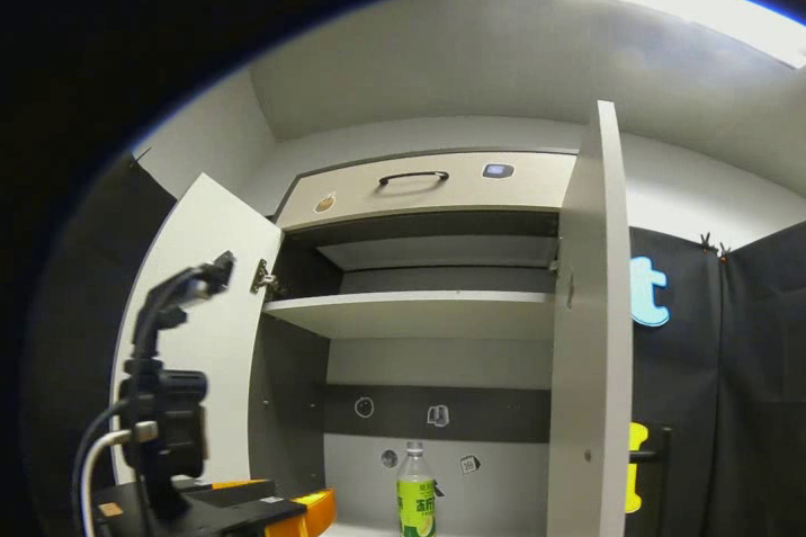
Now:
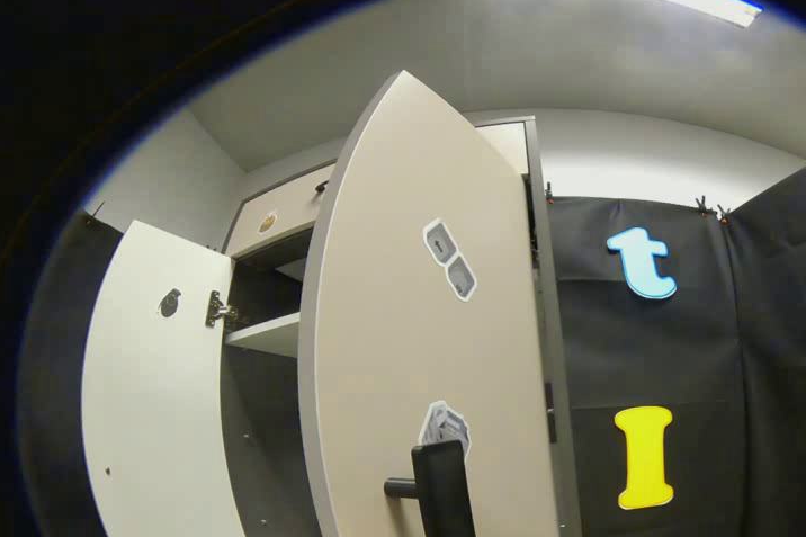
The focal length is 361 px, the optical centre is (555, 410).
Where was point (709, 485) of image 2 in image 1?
[674, 499]
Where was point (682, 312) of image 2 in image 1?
[671, 341]
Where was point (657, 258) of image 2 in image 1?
[656, 288]
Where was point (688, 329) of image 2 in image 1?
[674, 357]
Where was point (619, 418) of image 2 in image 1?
hidden
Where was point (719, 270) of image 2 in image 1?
[711, 306]
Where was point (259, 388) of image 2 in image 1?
[283, 359]
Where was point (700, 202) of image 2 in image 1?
[704, 238]
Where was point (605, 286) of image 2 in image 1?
hidden
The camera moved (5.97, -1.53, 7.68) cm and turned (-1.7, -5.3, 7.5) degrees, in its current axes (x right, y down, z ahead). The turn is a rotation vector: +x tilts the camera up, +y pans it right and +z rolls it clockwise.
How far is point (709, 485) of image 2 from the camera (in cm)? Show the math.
Match in image 1: (674, 499)
Lens distortion: too large to triangulate
Depth ~ 98.1 cm
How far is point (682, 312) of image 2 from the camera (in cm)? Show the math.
Match in image 1: (671, 341)
Lens distortion: too large to triangulate
Depth ~ 98.3 cm
